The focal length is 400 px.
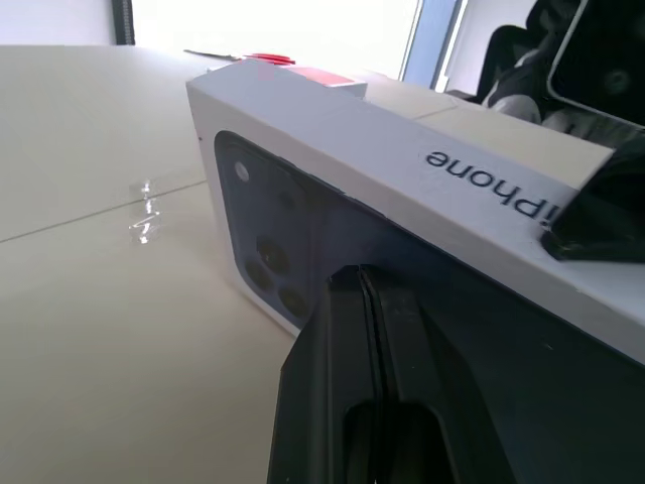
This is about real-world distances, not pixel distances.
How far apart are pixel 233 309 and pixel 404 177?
0.107 metres

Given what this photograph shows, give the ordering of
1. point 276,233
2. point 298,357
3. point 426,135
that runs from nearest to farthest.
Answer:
point 298,357 < point 426,135 < point 276,233

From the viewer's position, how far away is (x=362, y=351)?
64 mm

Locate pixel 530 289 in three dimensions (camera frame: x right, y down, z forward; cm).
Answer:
(3.9, 0.9, 7.5)

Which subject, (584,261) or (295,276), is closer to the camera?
(584,261)

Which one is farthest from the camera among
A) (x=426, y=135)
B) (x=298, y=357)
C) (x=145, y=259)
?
(x=145, y=259)

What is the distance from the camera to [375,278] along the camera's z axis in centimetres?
8.8

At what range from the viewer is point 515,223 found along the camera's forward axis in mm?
79

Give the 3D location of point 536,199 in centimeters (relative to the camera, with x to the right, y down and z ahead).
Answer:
(4.5, -0.9, 8.3)

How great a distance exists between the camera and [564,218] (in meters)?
0.075

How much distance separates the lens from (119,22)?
28.70 inches

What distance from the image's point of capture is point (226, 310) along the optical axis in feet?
0.552

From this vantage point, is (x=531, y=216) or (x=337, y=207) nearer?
(x=531, y=216)

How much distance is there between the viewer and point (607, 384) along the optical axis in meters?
0.073

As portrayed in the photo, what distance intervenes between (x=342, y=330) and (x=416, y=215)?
0.105ft

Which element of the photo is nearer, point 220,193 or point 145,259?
point 220,193

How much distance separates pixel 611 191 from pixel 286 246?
0.084 m

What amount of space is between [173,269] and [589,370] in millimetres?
163

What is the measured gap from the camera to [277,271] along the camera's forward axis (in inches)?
5.47

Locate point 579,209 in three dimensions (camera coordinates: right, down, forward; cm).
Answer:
(4.8, -0.6, 7.4)

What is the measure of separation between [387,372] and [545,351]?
39mm

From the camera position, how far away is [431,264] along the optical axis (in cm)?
8.8

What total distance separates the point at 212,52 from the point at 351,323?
2.104 feet
